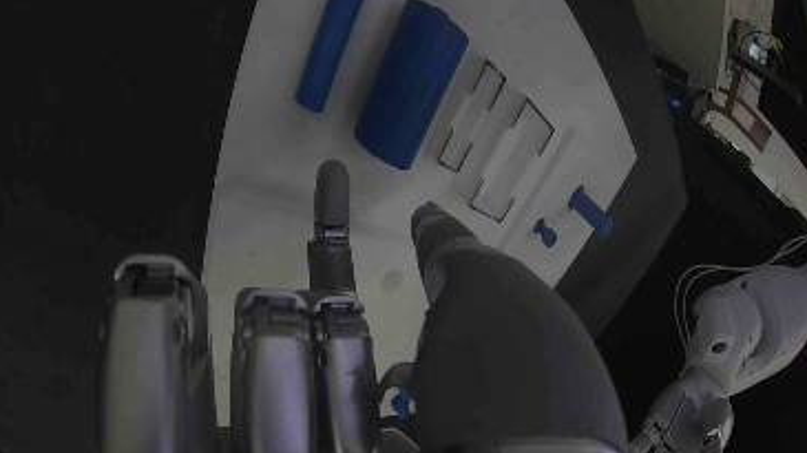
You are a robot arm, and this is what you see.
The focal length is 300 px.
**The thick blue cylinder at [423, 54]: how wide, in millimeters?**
I'd put it at 29 mm.

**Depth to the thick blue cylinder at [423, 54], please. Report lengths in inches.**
About 4.5 in.

